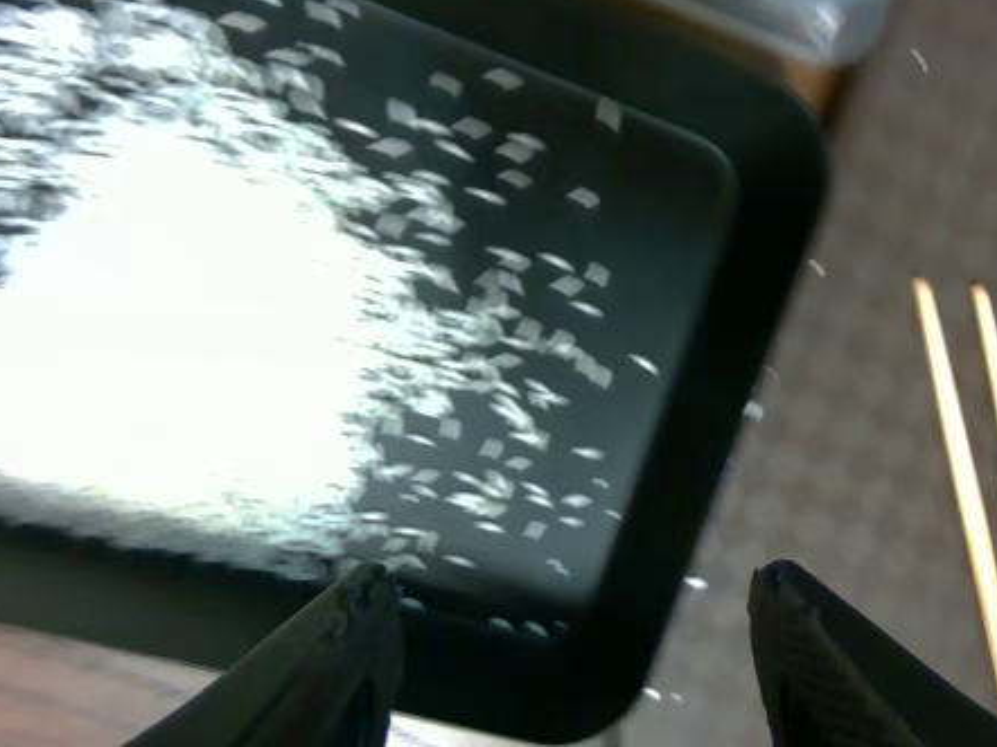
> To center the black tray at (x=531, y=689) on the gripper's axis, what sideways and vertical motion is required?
Move the gripper 1.1 centimeters left and 11.5 centimeters down.
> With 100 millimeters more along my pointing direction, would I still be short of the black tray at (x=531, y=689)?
no
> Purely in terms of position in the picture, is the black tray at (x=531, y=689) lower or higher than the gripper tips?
In the picture, the black tray at (x=531, y=689) appears lower than the gripper tips.
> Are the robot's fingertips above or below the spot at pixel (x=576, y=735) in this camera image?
In the camera image, the robot's fingertips are above the spot at pixel (x=576, y=735).
